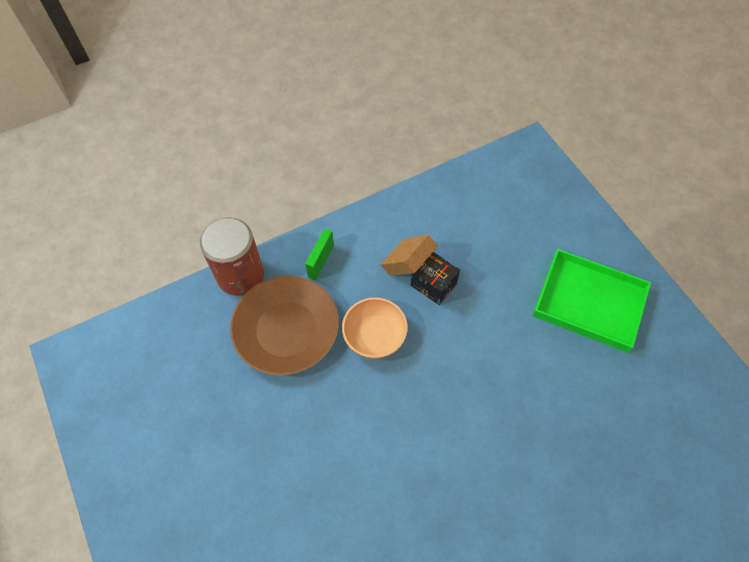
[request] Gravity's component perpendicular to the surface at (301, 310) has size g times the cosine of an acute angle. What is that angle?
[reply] Roughly 2°.
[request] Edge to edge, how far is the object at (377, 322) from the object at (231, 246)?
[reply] Roughly 147mm.
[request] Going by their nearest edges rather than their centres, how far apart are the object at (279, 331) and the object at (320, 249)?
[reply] Roughly 12mm.
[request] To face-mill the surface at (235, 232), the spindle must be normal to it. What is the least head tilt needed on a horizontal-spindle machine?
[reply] Roughly 90°.
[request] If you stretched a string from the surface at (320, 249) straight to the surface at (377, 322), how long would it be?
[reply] Roughly 138mm.
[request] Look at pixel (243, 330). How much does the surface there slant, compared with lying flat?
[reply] Roughly 33°.
